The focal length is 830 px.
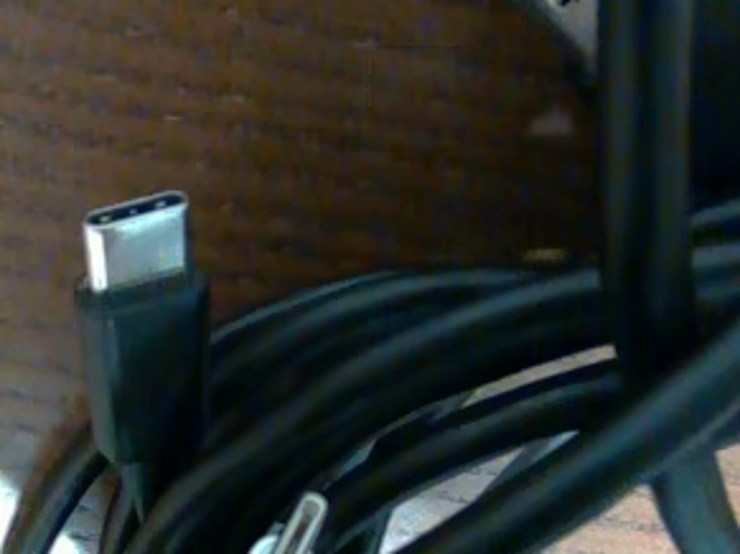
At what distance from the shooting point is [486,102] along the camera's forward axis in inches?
3.16

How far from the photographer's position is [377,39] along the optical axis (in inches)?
2.99

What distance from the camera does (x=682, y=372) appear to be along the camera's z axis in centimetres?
7.1

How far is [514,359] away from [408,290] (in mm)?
12

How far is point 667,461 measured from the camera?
0.071 meters

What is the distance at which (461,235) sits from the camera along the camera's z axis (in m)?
0.085

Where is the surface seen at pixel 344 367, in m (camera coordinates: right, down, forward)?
(-0.003, 0.009, 0.081)

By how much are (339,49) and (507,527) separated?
0.043 metres

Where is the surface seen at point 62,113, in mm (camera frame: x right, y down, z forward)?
(-28, -15, 72)

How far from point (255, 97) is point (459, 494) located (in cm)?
4.9

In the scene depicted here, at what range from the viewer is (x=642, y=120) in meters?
0.072

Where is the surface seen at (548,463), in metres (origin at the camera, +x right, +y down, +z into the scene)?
(0.014, 0.016, 0.071)

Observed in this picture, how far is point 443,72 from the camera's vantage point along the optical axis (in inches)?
3.08

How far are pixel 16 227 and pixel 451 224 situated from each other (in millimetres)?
42

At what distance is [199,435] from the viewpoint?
7.9 centimetres

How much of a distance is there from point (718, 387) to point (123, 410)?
0.049m

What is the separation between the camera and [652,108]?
7.2cm

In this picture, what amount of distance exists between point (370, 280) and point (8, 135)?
37 millimetres
